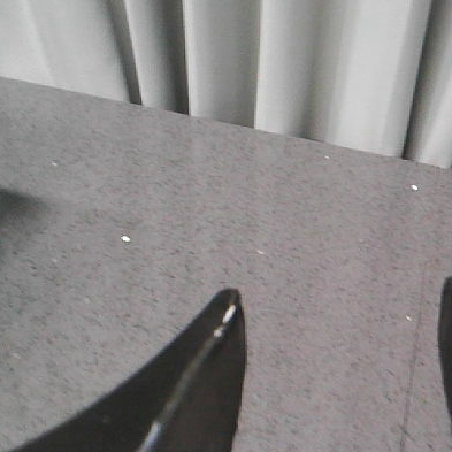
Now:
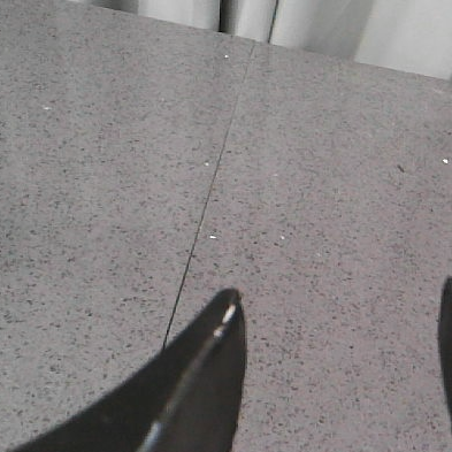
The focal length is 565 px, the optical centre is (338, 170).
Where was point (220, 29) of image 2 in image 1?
[403, 154]
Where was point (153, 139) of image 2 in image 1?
[356, 287]
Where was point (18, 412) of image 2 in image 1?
out of view
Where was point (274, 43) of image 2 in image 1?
out of view
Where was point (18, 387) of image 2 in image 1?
out of view
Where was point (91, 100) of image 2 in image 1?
[298, 242]
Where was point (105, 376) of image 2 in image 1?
out of view
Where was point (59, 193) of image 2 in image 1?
[279, 350]
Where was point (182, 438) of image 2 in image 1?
on the gripper
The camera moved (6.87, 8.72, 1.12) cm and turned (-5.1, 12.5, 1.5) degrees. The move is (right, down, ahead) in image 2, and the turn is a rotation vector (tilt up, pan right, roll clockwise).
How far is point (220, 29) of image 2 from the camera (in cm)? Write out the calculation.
In image 1: (403, 154)
Lens distortion: small
Without the rotation = (403, 154) rotated by (5.1, -12.5, -1.5) degrees = (278, 103)
Parallax in y = 103 − 29 = 74 px
Pixels from centre = 103 − 170 = -67 px
Depth = (focal length × move down − pixels from centre × move ahead) / parallax = (565 × 8.72 − (-67) × 1.12) / 74 = (4926.8 − (-75.04)) / 74 = 5001.84 / 74 = 67.6 cm
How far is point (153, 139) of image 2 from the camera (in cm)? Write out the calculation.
In image 1: (356, 287)
Lens distortion: small
Without the rotation = (356, 287) rotated by (5.1, -12.5, -1.5) degrees = (235, 238)
Parallax in y = 238 − 139 = 99 px
Pixels from centre = 238 − 170 = 68 px
Depth = (focal length × move down − pixels from centre × move ahead) / parallax = (565 × 8.72 − 68 × 1.12) / 99 = (4926.8 − 76.16) / 99 = 4850.64 / 99 = 49.0 cm
